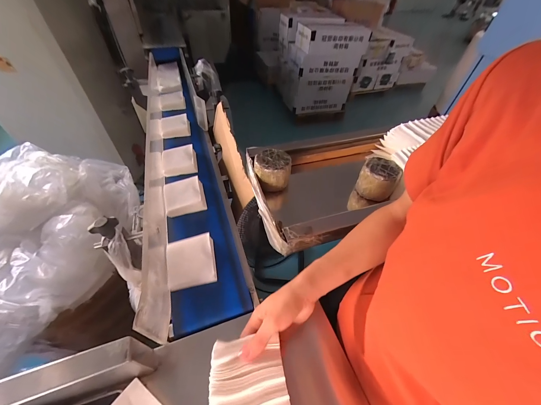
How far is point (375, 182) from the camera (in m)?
0.53
